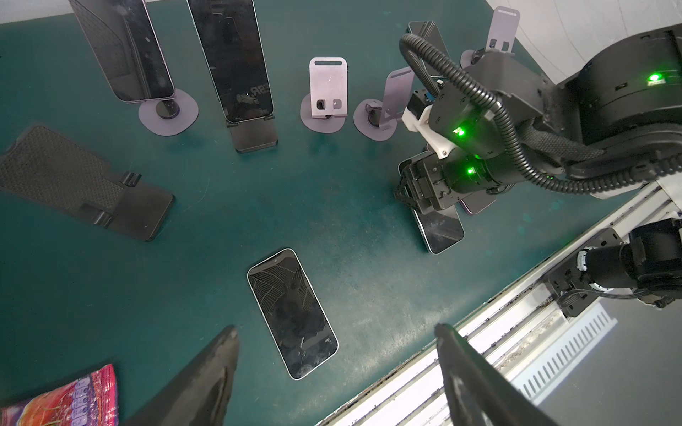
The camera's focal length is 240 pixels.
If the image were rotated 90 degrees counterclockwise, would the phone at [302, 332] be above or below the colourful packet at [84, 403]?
above
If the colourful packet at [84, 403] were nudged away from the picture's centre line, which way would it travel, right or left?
left
